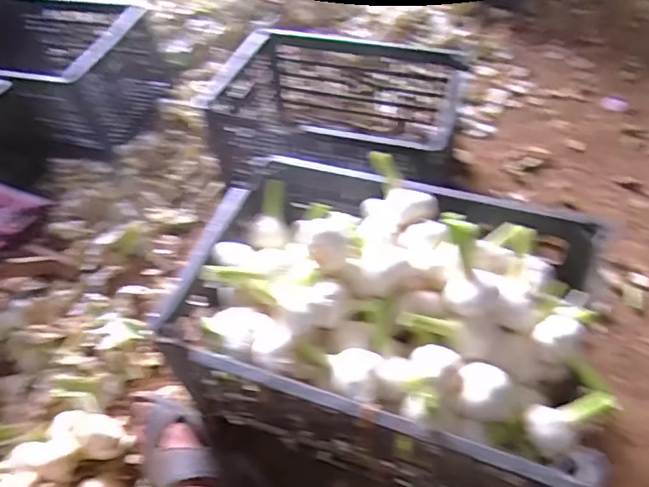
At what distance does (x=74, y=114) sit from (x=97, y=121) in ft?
0.17

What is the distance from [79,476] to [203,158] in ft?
2.25

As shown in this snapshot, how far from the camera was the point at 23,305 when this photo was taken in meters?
0.93

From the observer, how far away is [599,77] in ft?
4.19

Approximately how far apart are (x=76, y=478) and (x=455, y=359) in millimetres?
533

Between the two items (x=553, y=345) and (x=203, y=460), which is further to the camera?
(x=203, y=460)

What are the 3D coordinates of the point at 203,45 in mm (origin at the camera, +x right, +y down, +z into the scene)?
(-319, -521, 1404)

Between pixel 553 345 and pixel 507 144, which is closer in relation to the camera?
pixel 553 345

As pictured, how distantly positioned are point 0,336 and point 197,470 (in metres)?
0.47

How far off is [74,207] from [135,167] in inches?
6.09

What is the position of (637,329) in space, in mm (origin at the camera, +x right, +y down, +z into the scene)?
(506, 139, 861)

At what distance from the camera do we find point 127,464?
2.459ft

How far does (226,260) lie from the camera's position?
65.8cm

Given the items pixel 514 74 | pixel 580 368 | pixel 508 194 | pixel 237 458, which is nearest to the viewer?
pixel 580 368

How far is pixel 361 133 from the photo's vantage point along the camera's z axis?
1130 mm

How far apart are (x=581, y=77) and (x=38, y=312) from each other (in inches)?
50.73

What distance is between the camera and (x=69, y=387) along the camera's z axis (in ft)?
2.71

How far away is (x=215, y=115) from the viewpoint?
3.192 ft

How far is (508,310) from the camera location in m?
0.57

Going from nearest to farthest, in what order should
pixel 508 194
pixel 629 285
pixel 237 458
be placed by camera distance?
1. pixel 237 458
2. pixel 629 285
3. pixel 508 194

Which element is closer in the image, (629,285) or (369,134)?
(629,285)

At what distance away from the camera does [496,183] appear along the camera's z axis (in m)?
1.09

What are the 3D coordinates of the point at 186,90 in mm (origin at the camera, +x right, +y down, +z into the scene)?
(-338, -375, 1307)
